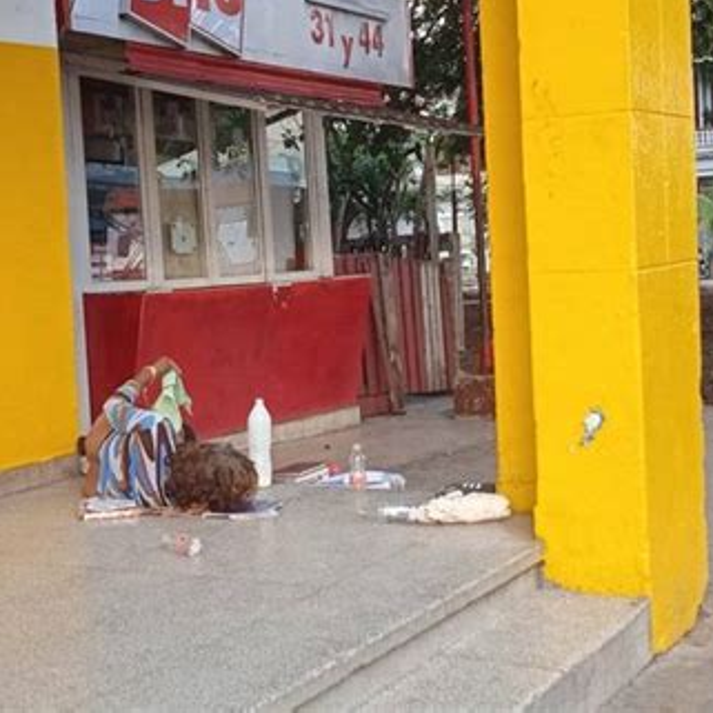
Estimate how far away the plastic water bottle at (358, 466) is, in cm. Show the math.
Edges: (357, 442), (358, 489)
Actual span ≈ 26.0 cm
Span in the image = √((358 − 357)² + (489 − 442)²) = 47 px
Focal length ≈ 1300 px
Distance from the camera = focal length × actual span ÷ span in the image = 1300 × 26.0 ÷ 47 = 719.1 cm
